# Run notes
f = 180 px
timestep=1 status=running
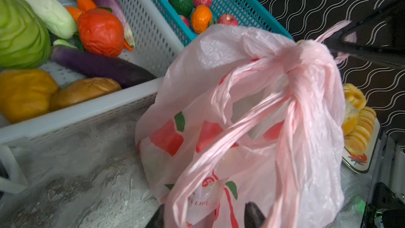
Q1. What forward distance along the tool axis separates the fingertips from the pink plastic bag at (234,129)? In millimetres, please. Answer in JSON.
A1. {"answer_mm": 22}

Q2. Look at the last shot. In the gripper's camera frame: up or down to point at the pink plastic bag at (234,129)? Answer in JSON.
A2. {"answer": "up"}

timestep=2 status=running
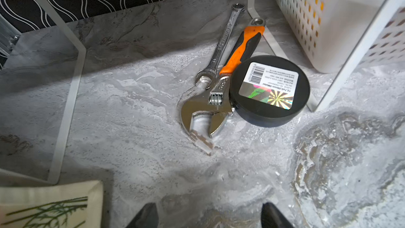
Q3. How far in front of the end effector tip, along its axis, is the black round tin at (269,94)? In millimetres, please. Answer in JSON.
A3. {"answer_mm": 108}

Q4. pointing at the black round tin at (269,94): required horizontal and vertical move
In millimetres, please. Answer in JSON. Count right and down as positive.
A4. {"right_mm": 64, "down_mm": -23}

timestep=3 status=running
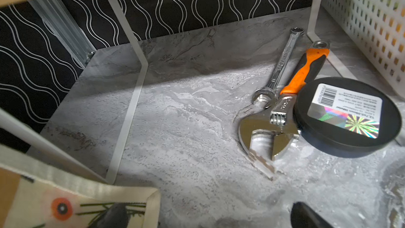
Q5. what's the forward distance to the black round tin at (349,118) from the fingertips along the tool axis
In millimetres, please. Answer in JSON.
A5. {"answer_mm": 75}

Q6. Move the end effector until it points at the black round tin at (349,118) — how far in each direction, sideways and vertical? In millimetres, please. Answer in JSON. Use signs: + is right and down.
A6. {"right_mm": 127, "down_mm": -13}

